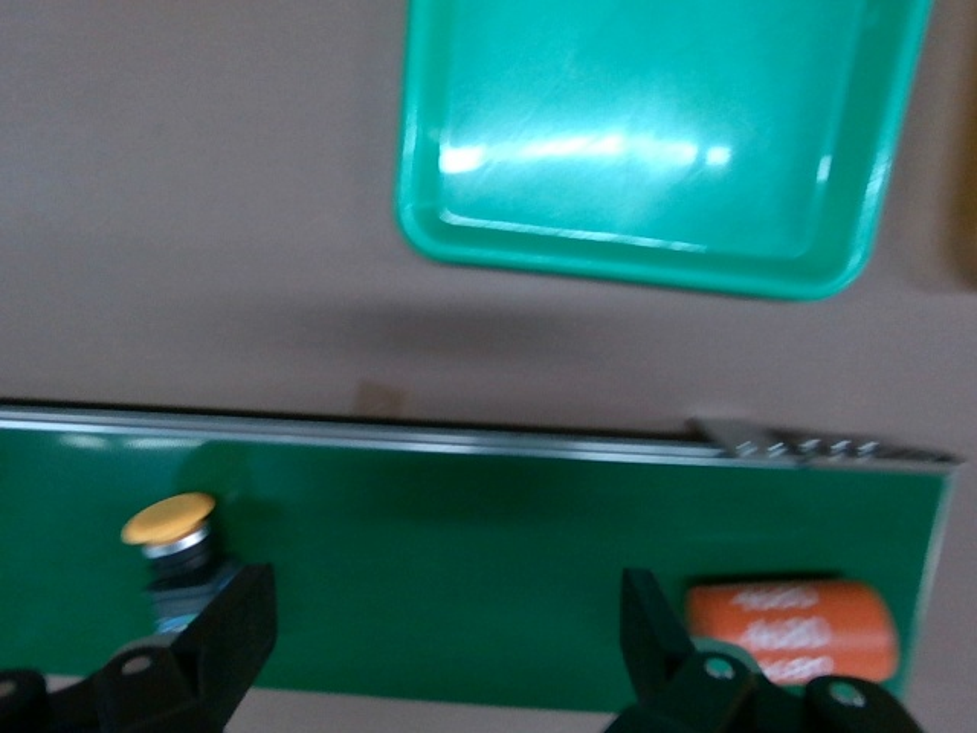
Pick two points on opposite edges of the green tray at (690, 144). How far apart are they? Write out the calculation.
True size ~ 25.2 cm
Edges: (402, 149), (893, 149)
Size in the image = 893 - 402 = 491 px
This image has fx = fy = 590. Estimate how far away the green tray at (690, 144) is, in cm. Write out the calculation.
Depth = focal length * true size / size in the image = 590 * 25.2 / 491 = 30.3 cm
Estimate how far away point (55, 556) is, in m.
0.317
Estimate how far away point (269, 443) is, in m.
0.297
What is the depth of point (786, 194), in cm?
32.6
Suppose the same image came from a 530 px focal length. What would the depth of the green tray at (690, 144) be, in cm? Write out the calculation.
Depth = focal length * true size / size in the image = 530 * 25.2 / 491 = 27.2 cm
